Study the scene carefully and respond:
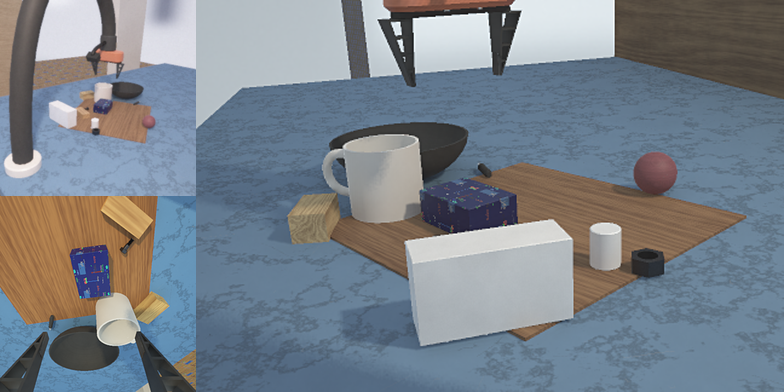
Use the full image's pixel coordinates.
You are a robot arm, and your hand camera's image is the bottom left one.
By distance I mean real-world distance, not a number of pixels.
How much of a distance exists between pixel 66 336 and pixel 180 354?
15.47 inches

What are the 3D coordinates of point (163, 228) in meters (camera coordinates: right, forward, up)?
(0.108, 0.214, 0.108)

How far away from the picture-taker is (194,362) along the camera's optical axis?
6.718 feet

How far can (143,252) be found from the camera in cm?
23.3

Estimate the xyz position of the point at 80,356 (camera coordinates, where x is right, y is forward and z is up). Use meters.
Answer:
(-0.053, 0.387, -0.190)

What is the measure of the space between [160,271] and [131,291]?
70mm

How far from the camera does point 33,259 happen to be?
228 millimetres

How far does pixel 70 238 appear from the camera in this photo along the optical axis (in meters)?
0.21

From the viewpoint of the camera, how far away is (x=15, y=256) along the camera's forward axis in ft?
0.73

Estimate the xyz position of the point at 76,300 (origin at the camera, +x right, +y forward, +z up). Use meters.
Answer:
(-0.049, 0.287, -0.016)

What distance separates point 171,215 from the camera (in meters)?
0.20

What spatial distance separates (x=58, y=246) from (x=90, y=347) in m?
0.30

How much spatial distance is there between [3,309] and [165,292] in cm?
37.7

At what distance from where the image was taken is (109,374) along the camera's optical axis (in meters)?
0.51

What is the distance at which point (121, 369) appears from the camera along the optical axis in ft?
1.61

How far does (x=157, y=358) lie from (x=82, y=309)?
0.712 feet

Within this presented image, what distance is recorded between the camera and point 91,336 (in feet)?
1.17
